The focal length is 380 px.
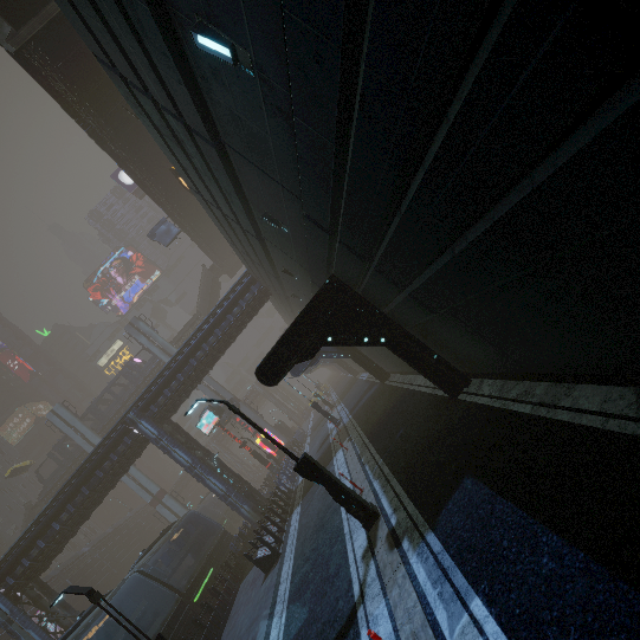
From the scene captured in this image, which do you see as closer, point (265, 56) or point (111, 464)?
point (265, 56)

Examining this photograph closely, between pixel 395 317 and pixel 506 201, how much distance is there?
672 centimetres

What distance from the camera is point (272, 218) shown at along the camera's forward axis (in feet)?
35.5

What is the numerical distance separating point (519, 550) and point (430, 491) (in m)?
3.43

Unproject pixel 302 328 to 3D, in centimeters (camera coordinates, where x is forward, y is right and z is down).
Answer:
(1061, -48, 22)

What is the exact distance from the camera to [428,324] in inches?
376

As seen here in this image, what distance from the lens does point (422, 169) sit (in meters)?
4.11

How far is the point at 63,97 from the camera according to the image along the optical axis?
21.3 m

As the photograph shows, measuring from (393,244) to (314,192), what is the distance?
1714mm

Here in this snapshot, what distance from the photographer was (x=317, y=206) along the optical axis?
23.4 ft

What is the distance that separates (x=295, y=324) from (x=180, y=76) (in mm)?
6246

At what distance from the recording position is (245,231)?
1449 cm

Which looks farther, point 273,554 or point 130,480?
point 130,480

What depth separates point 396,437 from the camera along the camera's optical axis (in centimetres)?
1317

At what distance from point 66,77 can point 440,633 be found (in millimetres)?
26871

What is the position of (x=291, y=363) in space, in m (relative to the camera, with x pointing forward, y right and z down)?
(10.45, -0.76, 1.18)

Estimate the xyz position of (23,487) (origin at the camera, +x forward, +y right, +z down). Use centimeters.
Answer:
(7594, -5642, 3187)

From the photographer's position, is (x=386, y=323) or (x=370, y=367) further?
(x=370, y=367)

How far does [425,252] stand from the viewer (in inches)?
225

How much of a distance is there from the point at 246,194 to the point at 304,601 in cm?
1140

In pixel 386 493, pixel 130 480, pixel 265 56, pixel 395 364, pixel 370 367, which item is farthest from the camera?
pixel 130 480

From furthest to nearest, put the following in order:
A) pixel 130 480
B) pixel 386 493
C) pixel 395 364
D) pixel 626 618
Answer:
pixel 130 480 > pixel 395 364 > pixel 386 493 > pixel 626 618

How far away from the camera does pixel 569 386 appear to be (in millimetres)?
6310
